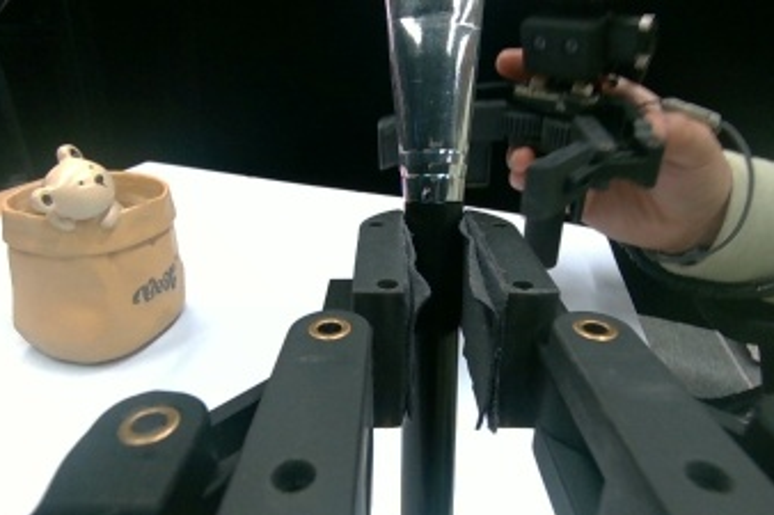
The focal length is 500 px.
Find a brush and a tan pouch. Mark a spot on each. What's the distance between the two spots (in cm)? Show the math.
Brush: pixel (431, 378), depth ≈ 9.9 cm
Tan pouch: pixel (90, 280), depth ≈ 23.5 cm
Difference across the image ≈ 15.4 cm
Depth difference = 23.5 - 9.9 = 13.6 cm
Straight-line distance = sqrt(difference across the image^2 + depth difference^2) = sqrt(15.4^2 + 13.6^2) = 20.5 cm
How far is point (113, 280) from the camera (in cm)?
24.0
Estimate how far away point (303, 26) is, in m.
0.80
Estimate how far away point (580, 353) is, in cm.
6.6
